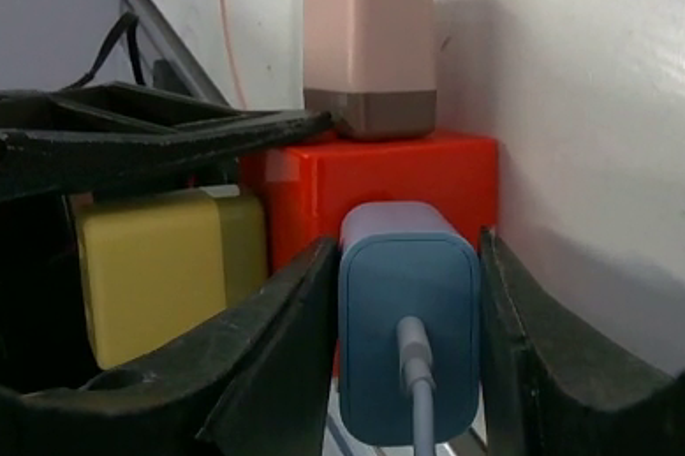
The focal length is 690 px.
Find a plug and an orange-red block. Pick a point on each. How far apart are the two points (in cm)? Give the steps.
Plug: pixel (407, 268), depth ≈ 13.2 cm
Orange-red block: pixel (309, 183), depth ≈ 16.5 cm
Difference across the image ≈ 2.9 cm
Depth difference = 16.5 - 13.2 = 3.3 cm
Straight-line distance = √(difference across the image² + depth difference²) = √(2.9² + 3.3²) = 4.4 cm
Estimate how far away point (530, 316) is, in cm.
9.8
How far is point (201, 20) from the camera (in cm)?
45.7
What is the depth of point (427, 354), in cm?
12.3
